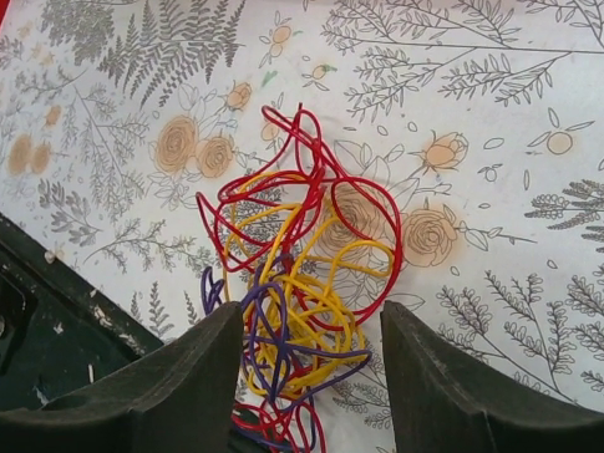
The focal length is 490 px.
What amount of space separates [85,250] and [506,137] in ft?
0.966

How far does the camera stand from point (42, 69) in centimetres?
46.4

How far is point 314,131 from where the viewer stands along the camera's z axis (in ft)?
0.859

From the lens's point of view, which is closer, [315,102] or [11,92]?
[315,102]

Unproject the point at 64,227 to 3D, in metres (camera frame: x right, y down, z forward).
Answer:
(-0.184, 0.001, 0.383)

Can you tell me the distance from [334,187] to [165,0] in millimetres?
230

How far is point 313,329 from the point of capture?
0.212 meters

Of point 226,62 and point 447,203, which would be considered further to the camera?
point 226,62

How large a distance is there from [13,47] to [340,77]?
420 millimetres

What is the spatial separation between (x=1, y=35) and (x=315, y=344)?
0.534m

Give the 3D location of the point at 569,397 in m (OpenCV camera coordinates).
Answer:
(0.096, 0.061, 0.169)

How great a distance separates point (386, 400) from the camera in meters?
0.207

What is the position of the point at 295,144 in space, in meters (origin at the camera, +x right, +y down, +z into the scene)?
(-0.003, -0.042, 0.259)

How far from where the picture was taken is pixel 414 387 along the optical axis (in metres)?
0.098

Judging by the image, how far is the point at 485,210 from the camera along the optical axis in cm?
20.2

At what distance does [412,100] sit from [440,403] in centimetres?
18.2

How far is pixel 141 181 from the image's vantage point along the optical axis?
34.0cm

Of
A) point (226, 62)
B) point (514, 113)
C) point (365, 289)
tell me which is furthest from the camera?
point (226, 62)

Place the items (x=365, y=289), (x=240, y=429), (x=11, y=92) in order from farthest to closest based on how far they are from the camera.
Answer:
(x=11, y=92) → (x=240, y=429) → (x=365, y=289)

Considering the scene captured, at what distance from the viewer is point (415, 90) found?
23.4 cm

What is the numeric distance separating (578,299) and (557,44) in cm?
10.5

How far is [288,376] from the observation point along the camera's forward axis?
20.5cm

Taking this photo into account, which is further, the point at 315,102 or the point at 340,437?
the point at 315,102
